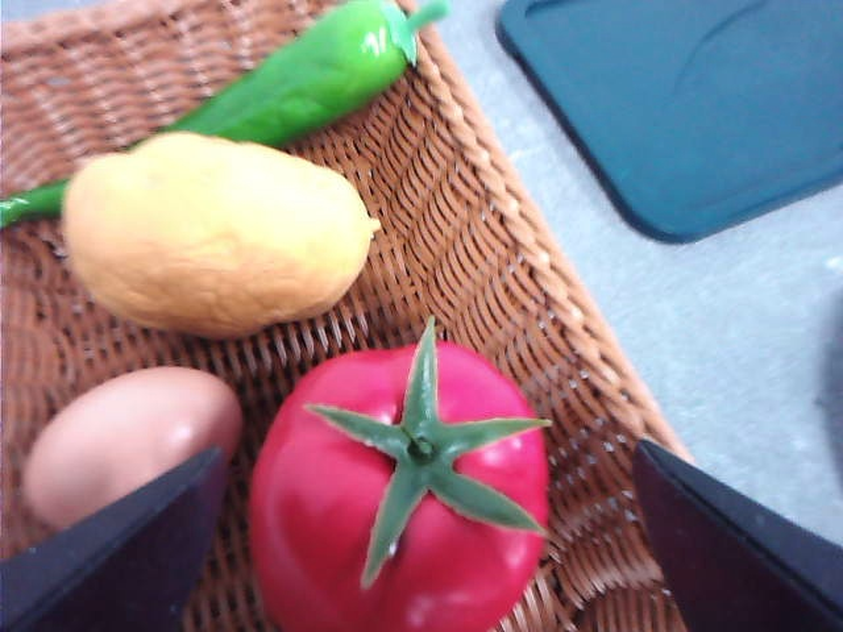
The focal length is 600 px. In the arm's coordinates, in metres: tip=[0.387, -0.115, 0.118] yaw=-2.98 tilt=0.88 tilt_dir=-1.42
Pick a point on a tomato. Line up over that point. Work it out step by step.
Tomato: at (402, 489)
Spot straight below the gripper: (435, 479)
Gap right in the image ≈ -0.008 m
Gap up in the image ≈ -0.003 m
Image right, in the arm's axes = (cos(yaw), sin(yaw)) = (cos(-2.98), sin(-2.98)) = (-0.987, -0.161)
Image up, in the arm's axes = (-sin(yaw), cos(yaw)) = (0.161, -0.987)
Move = gap right × image right + gap up × image up = -0.008 × (-0.987, -0.161) + (-0.003) × (0.161, -0.987) = (0.007, 0.004) m
Target = tip + move = (0.387, -0.115) + (0.007, 0.004) = (0.394, -0.111) m
Distance to move = √(0.007² + 0.004²) = 0.008 m
Lined up to begin with (within 0.02 m)? 0.008 < 0.02, so yes
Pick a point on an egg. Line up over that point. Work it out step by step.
Egg: at (125, 435)
Spot straight below the gripper: (435, 479)
Gap right in the image ≈ -0.085 m
Gap up in the image ≈ 0.020 m
Image right, in the arm's axes = (cos(yaw), sin(yaw)) = (cos(-2.98), sin(-2.98)) = (-0.987, -0.161)
Image up, in the arm's axes = (-sin(yaw), cos(yaw)) = (0.161, -0.987)
Move = gap right × image right + gap up × image up = -0.085 × (-0.987, -0.161) + 0.020 × (0.161, -0.987) = (0.087, -0.006) m
Target = tip + move = (0.387, -0.115) + (0.087, -0.006) = (0.474, -0.121) m
Distance to move = √(0.087² + (-0.006)²) = 0.087 m
Lined up to begin with (within 0.02 m)? 0.087 ≥ 0.02, so no
